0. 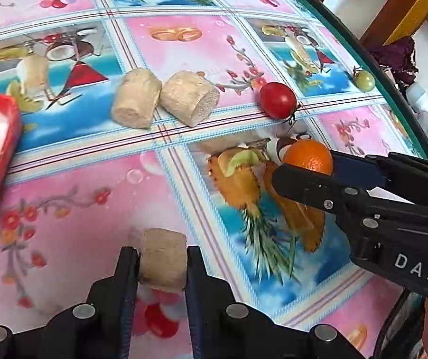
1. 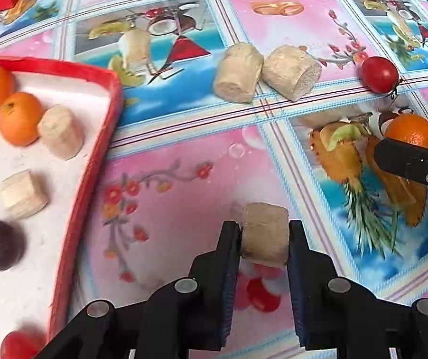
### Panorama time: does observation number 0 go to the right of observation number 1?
yes

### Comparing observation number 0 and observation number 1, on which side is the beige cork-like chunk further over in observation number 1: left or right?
right

